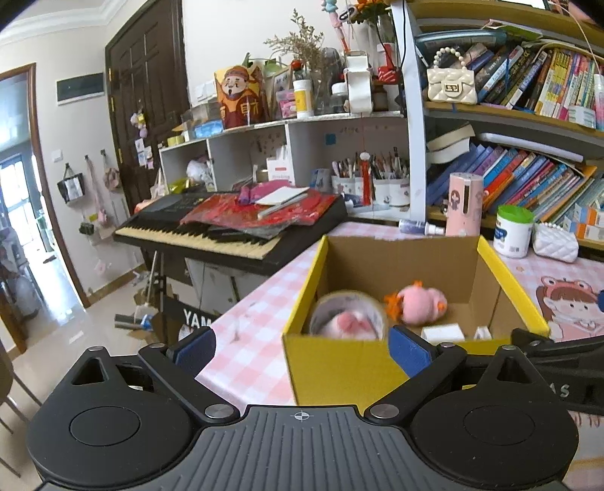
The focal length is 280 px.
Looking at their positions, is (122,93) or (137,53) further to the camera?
(122,93)

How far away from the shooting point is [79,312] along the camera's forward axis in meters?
1.81

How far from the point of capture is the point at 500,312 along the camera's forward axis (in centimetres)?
27.0

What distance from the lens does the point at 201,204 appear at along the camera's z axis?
92.0cm

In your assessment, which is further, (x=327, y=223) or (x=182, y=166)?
(x=182, y=166)

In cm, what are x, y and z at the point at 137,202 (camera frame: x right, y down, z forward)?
(-139.0, -48.7, 202.5)

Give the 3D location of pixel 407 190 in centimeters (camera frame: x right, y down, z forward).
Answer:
(32.0, -21.8, 81.2)

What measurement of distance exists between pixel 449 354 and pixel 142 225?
1.14m

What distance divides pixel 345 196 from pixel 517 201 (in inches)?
21.00

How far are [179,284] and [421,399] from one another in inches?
85.97

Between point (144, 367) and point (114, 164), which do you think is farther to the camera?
point (114, 164)

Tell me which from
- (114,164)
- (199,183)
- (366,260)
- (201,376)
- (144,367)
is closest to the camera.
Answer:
(144,367)

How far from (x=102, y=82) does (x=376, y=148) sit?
235.0 centimetres

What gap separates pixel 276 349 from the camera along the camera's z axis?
1.201 feet

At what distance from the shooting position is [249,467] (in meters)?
0.04

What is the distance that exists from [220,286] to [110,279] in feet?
4.88

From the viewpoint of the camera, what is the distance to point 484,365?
0.08 m

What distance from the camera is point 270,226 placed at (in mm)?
649

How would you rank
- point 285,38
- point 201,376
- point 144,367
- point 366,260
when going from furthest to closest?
point 285,38 → point 366,260 → point 201,376 → point 144,367

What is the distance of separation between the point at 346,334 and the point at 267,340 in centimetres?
15.5

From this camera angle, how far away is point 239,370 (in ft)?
1.10

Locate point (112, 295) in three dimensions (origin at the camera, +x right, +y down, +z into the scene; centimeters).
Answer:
(-165.8, 30.0, 202.9)

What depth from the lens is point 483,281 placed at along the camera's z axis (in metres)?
0.33
